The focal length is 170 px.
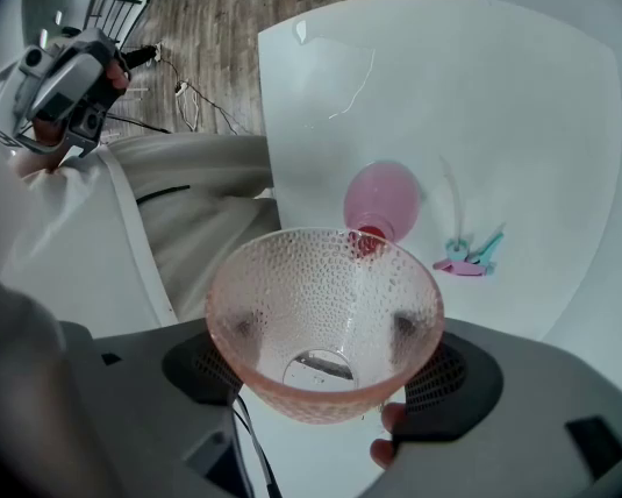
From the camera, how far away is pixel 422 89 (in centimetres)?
13.8

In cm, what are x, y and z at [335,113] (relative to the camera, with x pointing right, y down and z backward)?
(3.2, -18.6, -20.0)

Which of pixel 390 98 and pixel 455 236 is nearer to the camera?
pixel 390 98

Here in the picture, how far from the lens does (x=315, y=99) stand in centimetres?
19.9

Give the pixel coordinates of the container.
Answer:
[380, 197]

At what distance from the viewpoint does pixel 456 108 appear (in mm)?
132

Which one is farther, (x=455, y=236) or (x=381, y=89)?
(x=455, y=236)

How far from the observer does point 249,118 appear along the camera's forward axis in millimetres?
1033

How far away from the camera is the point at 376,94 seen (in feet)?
0.544

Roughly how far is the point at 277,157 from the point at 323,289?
0.827ft

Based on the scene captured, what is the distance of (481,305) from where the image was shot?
0.781 feet

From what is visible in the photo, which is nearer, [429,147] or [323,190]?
[429,147]

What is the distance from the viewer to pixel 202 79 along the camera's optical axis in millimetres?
993

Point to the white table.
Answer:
[480,82]

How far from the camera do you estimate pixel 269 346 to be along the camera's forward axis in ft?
0.339

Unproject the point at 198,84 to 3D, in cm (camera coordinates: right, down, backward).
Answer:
(-105.2, -141.7, -103.4)

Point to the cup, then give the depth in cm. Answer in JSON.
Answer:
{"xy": [323, 282], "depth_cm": 10.5}

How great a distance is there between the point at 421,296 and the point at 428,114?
0.224m

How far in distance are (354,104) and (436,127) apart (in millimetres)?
112

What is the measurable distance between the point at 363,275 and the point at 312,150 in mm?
221
